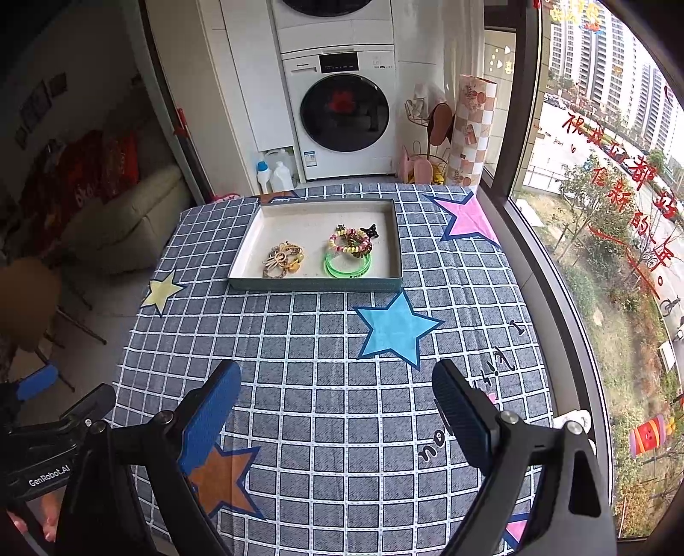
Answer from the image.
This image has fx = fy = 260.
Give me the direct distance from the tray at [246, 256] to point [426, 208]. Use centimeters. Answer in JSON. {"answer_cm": 39}
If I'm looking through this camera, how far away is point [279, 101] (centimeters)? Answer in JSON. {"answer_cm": 117}
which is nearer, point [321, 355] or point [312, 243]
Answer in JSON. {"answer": "point [321, 355]"}
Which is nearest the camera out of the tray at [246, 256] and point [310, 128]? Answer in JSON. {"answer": "tray at [246, 256]"}
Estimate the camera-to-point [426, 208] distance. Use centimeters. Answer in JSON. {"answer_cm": 53}
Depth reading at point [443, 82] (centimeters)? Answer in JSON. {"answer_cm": 101}
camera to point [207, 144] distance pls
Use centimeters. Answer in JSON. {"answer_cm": 103}
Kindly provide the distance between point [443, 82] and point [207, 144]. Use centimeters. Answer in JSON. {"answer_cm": 130}
